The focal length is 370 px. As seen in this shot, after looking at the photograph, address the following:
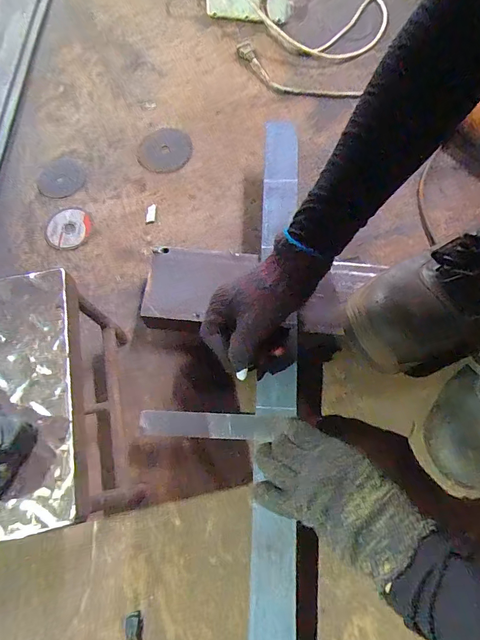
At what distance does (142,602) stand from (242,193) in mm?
547

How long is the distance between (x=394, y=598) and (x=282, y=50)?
821mm

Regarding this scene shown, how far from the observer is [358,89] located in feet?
2.16

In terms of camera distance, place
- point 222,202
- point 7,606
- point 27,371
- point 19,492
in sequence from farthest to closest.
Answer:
point 222,202, point 7,606, point 27,371, point 19,492

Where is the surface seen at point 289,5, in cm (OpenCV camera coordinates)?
(9.5, -60.4, 71.5)

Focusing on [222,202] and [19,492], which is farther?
[222,202]

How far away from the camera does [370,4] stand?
737mm

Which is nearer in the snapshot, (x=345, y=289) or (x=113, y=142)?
(x=345, y=289)

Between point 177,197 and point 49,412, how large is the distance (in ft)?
1.32

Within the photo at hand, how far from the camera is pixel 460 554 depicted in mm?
267

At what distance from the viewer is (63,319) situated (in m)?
0.32

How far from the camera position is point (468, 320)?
1.253ft

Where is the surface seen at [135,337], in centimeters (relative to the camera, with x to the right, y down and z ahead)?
(-14.4, 2.4, 51.3)

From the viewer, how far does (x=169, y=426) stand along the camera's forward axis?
0.41 metres

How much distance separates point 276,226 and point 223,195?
0.15 meters

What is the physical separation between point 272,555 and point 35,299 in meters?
0.34

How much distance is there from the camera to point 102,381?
0.42 m

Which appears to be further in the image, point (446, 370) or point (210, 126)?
point (210, 126)

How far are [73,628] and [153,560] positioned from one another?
0.344 ft

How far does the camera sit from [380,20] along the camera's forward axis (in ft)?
2.36

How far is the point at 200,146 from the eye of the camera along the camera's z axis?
2.050ft

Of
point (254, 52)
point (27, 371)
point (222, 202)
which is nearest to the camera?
point (27, 371)

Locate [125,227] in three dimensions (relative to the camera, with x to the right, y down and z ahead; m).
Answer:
(-0.178, -0.144, 0.578)
